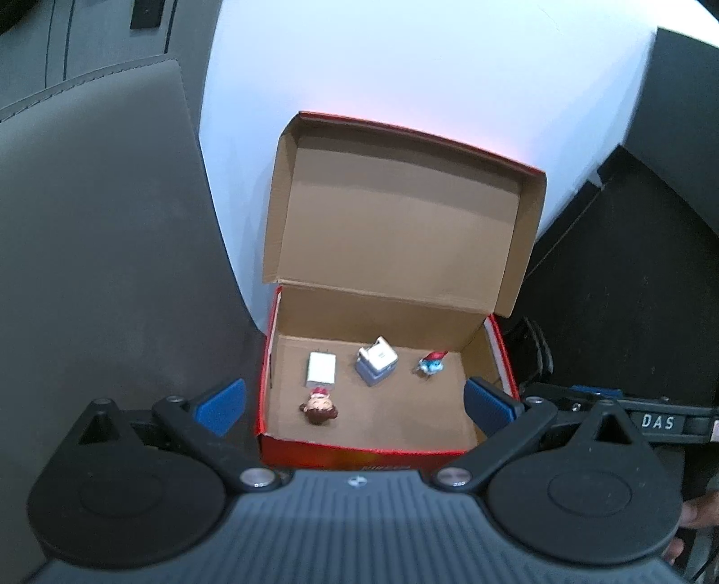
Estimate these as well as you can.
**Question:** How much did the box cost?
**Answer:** Can't tell from the photo.

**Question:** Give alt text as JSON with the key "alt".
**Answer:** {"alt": "Open red-edged cardboard box with small items inside, seen past a black gripper"}

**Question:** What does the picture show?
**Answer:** A gripper with blue pads faces an open cardboard box holding a few small objects, including two pale blocks and two tiny figures.

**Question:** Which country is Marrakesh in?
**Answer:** Marrakesh is in Morocco.

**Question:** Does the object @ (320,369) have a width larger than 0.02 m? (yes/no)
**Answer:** yes

